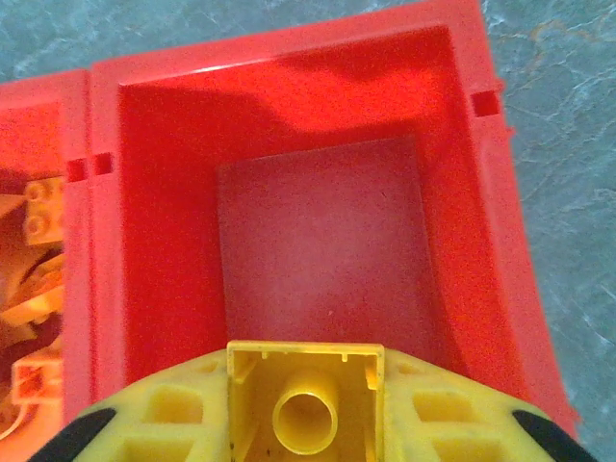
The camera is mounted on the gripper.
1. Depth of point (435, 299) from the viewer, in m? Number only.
0.167
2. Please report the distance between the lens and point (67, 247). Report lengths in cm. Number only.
11.0
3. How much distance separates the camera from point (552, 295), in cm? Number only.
16.3
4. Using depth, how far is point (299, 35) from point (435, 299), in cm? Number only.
12.0
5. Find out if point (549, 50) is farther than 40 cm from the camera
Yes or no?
no
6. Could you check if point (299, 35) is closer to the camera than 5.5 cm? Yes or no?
no
